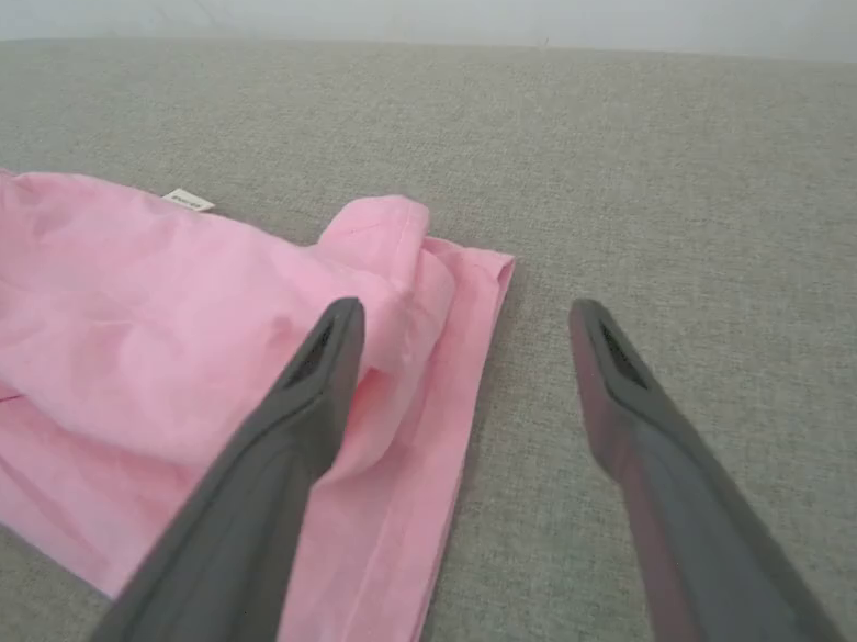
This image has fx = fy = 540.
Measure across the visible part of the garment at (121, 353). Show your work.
Physical size ≈ 14.0 cm
Edge pixels: (69, 569), (160, 199)
Size in pixels = sqrt((160 - 69)^2 + (569 - 199)^2) = 381 px
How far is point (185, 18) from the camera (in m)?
0.607
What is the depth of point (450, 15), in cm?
51.4
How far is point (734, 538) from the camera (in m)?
0.061
